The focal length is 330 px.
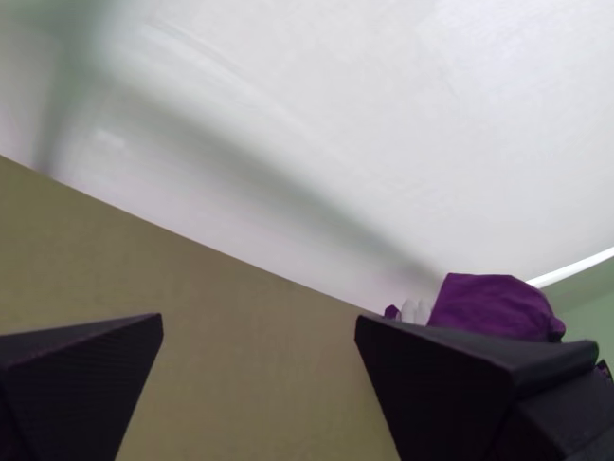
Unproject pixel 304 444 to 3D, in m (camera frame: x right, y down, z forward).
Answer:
(0.009, 0.368, 0.480)

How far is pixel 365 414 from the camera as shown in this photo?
0.629 meters

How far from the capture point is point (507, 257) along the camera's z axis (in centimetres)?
80.1

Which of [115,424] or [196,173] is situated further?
[196,173]

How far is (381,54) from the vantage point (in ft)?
1.055

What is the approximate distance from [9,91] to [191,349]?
45.8 cm

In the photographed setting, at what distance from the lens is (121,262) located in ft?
1.251

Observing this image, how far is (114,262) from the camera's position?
1.222 feet

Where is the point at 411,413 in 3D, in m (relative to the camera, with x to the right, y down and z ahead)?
(0.030, 0.048, 0.075)

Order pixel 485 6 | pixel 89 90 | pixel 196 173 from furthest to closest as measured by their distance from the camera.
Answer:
pixel 196 173
pixel 89 90
pixel 485 6

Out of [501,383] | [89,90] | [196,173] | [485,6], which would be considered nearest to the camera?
[501,383]

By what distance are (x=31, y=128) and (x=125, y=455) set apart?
0.482 m

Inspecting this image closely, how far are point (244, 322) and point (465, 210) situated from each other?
1.519 ft

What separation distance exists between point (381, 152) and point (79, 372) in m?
0.461

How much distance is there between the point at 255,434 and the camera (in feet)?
1.384

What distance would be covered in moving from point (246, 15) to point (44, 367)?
0.339m

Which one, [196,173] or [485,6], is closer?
[485,6]

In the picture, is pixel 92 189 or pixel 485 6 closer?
pixel 485 6

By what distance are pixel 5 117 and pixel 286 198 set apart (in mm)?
488

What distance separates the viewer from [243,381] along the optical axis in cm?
44.8

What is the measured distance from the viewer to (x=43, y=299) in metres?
0.282

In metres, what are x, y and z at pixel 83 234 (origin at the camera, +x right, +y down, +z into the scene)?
(-0.286, 0.004, 0.351)

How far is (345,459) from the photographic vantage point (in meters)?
0.534
